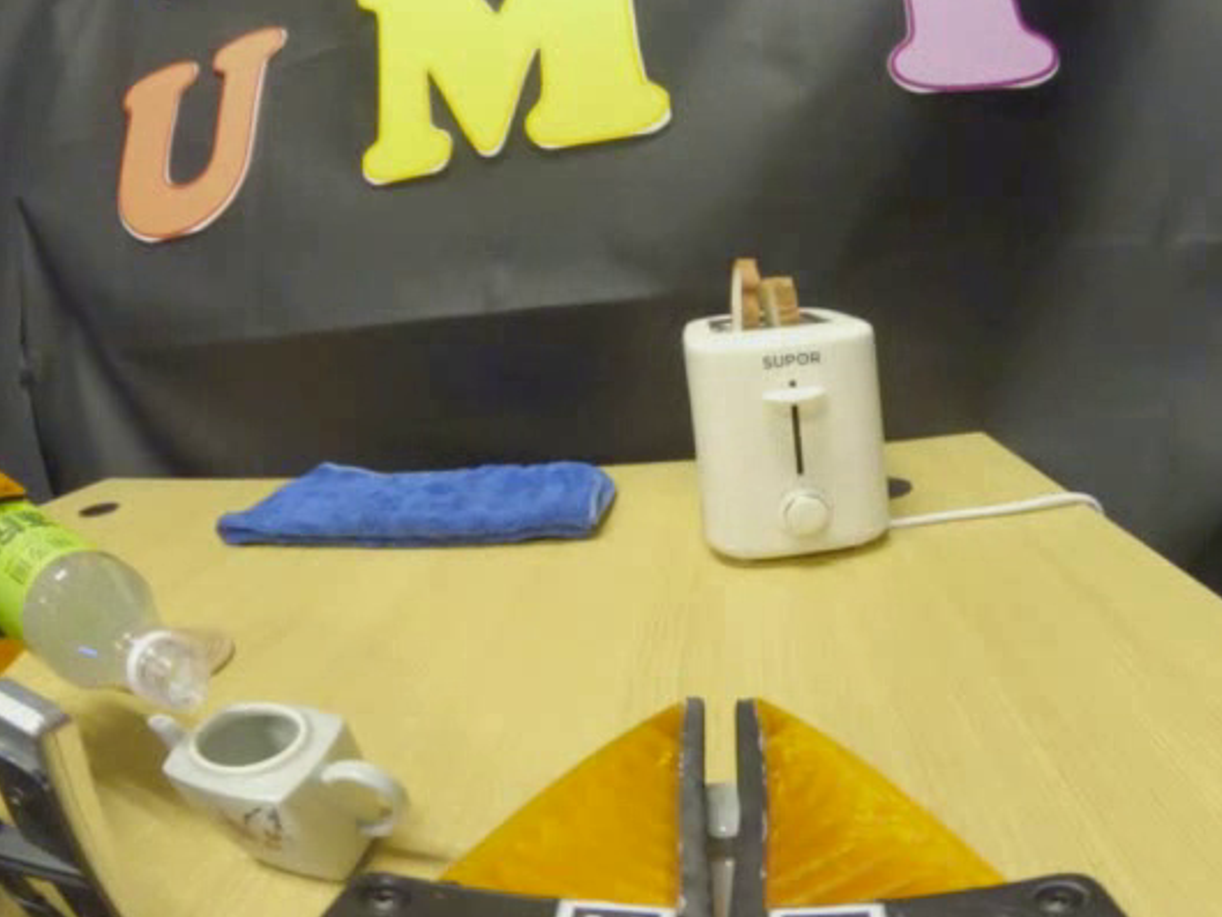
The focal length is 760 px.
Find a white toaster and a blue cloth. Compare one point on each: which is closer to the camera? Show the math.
White toaster: pixel (781, 382), depth ≈ 47.8 cm
Blue cloth: pixel (483, 504), depth ≈ 62.9 cm
Comparison: 47.8 < 62.9
Closer to the camera: white toaster
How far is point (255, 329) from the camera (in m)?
0.84
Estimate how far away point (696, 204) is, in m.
0.71
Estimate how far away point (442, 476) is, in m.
0.74
